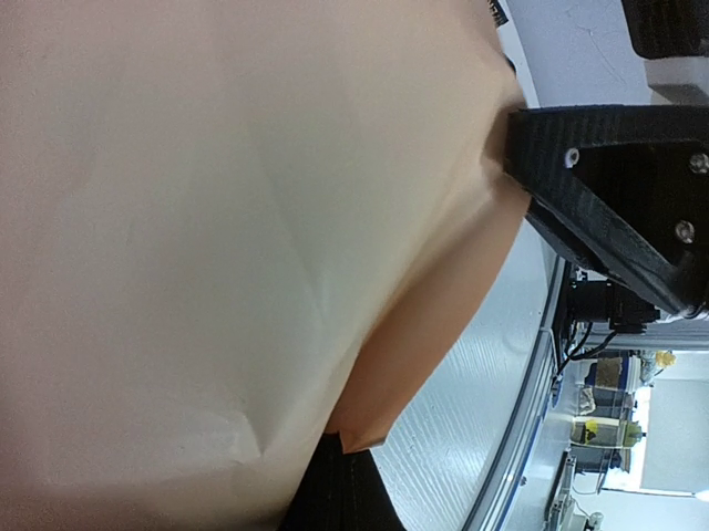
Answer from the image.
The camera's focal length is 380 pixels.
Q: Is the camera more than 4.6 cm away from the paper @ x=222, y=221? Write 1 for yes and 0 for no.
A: 1
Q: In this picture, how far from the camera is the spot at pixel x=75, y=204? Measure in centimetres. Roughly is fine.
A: 8 cm.
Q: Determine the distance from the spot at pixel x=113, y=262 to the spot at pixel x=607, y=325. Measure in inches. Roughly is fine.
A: 23 in.
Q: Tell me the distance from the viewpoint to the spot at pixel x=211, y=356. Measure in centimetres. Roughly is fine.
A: 10 cm.
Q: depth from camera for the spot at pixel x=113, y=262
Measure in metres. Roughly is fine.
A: 0.08 m.
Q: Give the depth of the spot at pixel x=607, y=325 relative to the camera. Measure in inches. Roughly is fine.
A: 18 in.
